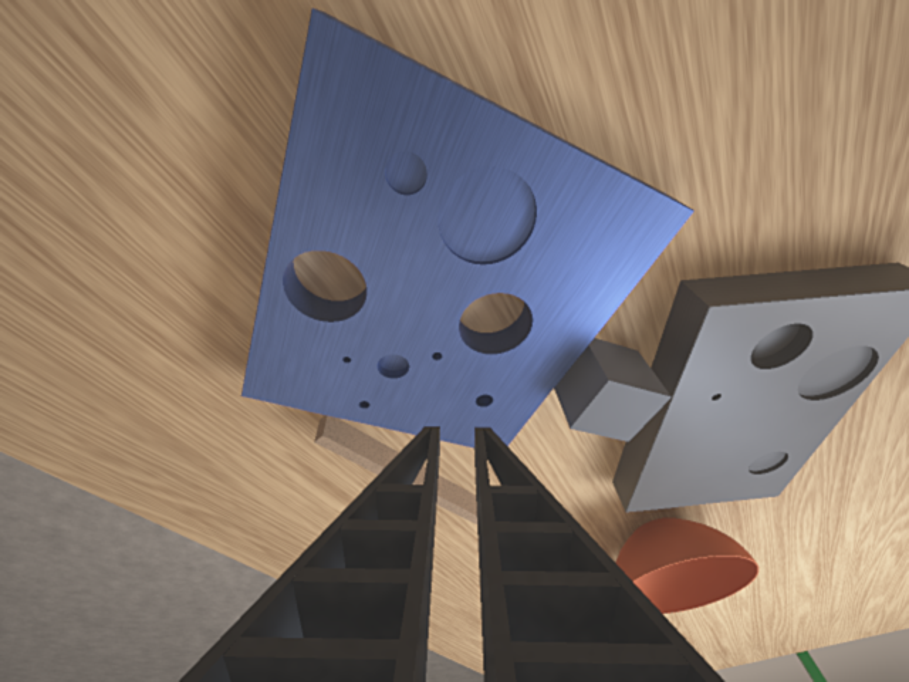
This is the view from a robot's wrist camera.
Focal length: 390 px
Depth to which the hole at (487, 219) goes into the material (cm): 0.3
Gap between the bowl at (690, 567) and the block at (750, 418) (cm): 3.6
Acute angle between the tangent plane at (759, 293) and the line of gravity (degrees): 0
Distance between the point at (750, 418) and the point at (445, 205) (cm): 23.2
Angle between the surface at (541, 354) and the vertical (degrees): 90
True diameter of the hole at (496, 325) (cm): 3.7
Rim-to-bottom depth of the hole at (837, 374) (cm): 0.4
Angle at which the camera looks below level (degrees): 53
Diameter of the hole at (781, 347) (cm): 3.2
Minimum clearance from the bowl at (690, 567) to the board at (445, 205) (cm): 17.7
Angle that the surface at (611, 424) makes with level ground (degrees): 0
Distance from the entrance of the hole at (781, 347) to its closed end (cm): 0.9
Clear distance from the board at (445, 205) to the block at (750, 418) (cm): 3.7
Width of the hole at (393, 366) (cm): 1.7
